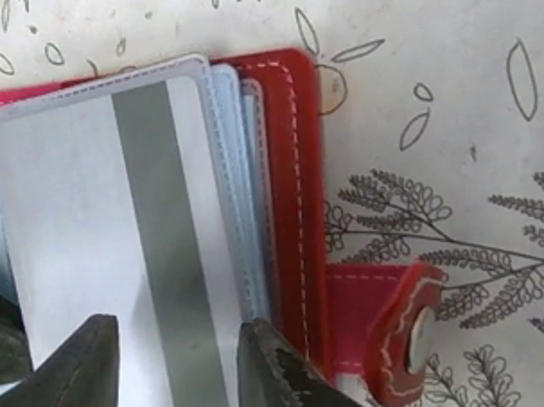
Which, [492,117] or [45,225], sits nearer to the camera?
[492,117]

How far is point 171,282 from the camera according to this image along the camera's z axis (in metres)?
0.155

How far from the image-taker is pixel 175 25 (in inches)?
6.36

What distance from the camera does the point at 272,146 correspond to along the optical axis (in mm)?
151

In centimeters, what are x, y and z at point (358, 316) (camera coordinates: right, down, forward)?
(1.6, 2.1, 14.8)

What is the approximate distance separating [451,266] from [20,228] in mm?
92

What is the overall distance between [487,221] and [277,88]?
4.5 centimetres

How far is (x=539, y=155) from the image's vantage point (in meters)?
0.136

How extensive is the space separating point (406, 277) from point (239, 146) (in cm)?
4.0

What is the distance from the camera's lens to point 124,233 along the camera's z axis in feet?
0.519

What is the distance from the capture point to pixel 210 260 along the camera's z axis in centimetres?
15.1

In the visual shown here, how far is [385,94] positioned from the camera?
0.478 feet

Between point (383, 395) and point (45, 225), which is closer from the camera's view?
point (383, 395)

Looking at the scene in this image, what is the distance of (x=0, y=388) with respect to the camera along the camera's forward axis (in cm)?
18.9

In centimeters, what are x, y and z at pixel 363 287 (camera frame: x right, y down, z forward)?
(1.7, 1.6, 14.8)

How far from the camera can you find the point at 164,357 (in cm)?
15.8

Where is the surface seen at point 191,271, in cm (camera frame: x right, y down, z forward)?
(-1.6, 1.4, 15.3)

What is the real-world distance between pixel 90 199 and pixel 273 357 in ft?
0.205

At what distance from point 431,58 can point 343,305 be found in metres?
0.048
